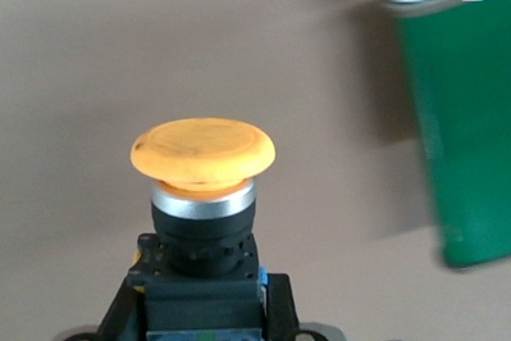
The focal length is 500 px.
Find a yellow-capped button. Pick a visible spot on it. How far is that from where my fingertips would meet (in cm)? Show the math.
Where the fingertips would meet: pixel (207, 302), depth: about 16.4 cm
Yellow-capped button: pixel (201, 157), depth: about 12.6 cm
Ahead = object depth - fingertip depth = 12.6 - 16.4 = -3.8 cm
Right of the fingertips: about 0.1 cm
Down from the fingertips: about -5.2 cm
Distance = sqrt(ahead^2 + right^2 + down^2) = sqrt((-3.8)^2 + 0.1^2 + (-5.2)^2) = 6.4 cm
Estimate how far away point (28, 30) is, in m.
0.286
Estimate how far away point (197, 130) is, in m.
0.142
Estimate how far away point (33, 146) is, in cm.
31.3
